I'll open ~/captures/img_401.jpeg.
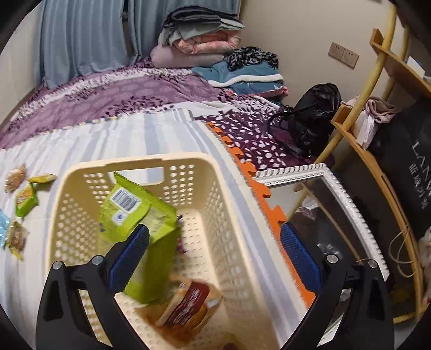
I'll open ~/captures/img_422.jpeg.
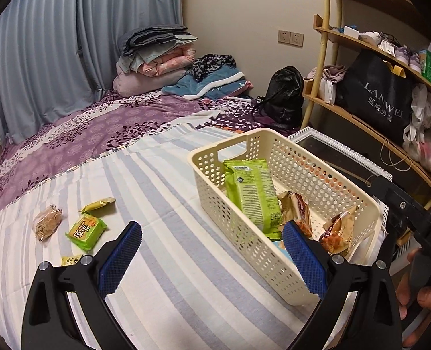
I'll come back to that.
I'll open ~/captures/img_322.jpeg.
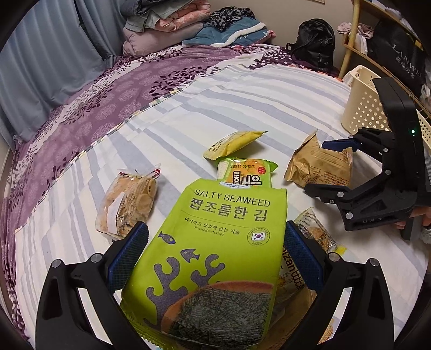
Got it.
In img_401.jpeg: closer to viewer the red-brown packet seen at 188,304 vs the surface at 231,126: The red-brown packet seen at 188,304
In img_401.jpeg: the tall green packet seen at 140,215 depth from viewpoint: 0.13 meters
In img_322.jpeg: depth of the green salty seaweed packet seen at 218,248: 0.10 meters
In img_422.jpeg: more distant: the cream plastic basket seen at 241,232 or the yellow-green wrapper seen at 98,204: The yellow-green wrapper
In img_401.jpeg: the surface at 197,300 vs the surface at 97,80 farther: The surface at 97,80
